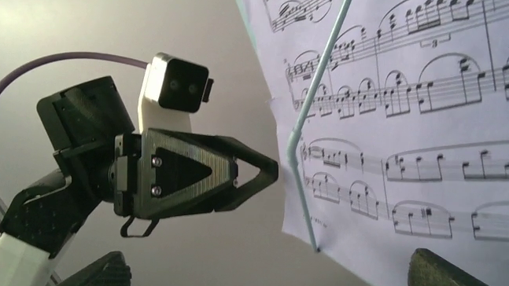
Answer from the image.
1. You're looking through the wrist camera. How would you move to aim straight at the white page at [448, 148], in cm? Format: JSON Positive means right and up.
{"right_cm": 5.9, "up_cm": 2.4}
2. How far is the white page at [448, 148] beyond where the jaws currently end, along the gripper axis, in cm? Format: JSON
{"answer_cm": 3.3}
